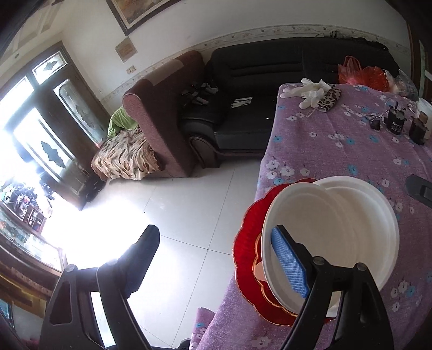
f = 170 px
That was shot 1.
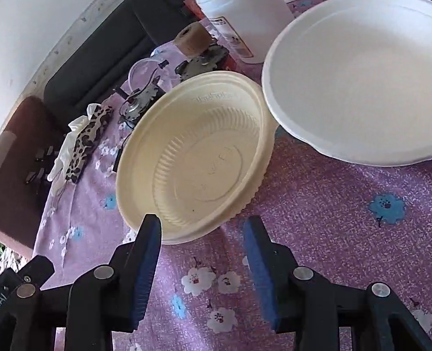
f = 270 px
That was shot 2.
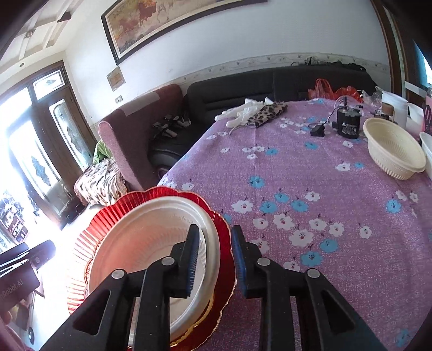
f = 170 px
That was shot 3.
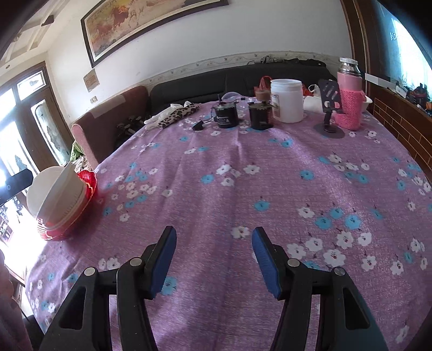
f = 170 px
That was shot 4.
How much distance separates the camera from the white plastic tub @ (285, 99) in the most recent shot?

about 0.33 m

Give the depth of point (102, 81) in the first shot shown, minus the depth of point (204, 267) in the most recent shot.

1.72 m

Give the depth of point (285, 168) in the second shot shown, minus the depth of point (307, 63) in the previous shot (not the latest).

-0.79 m

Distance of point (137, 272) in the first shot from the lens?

about 0.07 m

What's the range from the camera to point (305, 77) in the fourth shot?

about 1.00 m

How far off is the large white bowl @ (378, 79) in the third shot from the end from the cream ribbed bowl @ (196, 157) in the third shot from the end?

about 0.18 m

